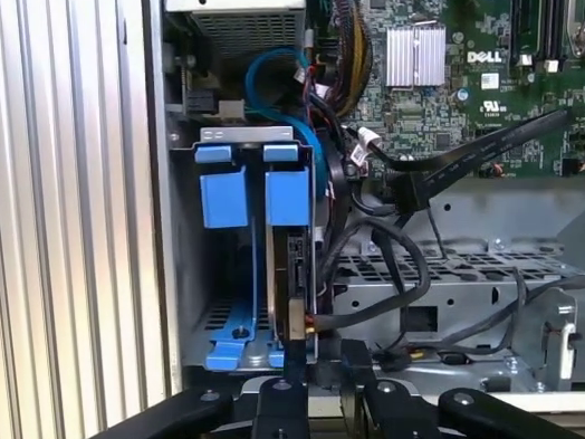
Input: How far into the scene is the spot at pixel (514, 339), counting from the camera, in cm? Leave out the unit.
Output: 27.3
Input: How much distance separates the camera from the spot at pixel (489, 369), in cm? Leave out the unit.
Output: 25.8
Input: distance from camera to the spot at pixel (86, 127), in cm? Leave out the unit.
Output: 36.2
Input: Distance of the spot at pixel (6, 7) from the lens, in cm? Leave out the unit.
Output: 34.9
